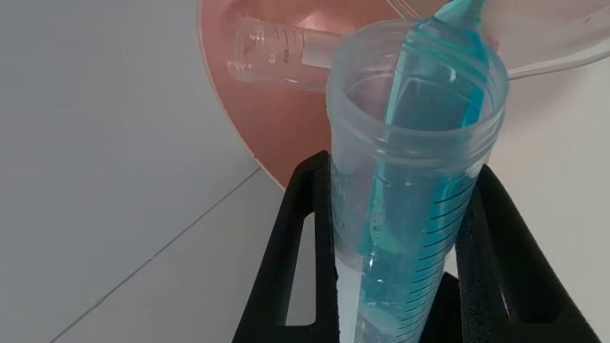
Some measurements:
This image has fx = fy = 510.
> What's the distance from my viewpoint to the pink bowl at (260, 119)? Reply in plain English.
The camera is 28.6 cm from the pink bowl at (260, 119).
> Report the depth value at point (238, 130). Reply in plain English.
28.3 cm, roughly.
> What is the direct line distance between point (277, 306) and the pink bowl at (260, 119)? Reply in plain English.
20.9 cm
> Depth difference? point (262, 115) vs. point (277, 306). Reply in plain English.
About 20.2 cm further away.
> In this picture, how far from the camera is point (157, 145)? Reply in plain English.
It's 35.6 cm away.
